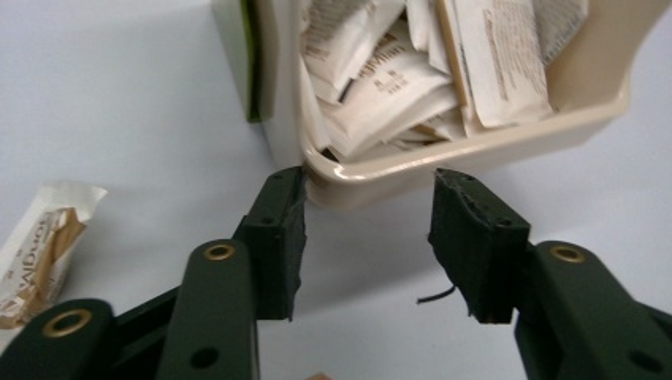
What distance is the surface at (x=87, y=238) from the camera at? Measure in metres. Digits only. 0.140
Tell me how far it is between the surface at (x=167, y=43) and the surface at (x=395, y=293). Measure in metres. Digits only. 0.196
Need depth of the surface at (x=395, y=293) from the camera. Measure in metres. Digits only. 0.142
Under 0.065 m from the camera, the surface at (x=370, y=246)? no
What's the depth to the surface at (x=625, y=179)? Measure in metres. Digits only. 0.193
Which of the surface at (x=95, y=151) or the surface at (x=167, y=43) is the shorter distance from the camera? surface at (x=95, y=151)
